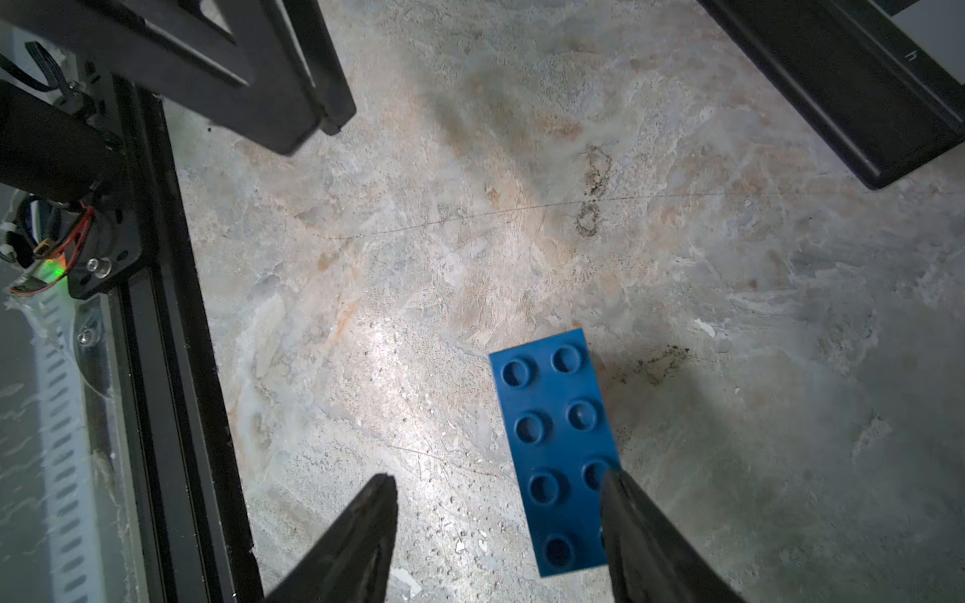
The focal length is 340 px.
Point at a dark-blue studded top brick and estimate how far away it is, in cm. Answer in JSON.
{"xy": [548, 390], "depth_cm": 11.7}
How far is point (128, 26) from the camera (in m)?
0.072
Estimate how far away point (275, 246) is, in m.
0.235
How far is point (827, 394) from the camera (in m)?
0.159
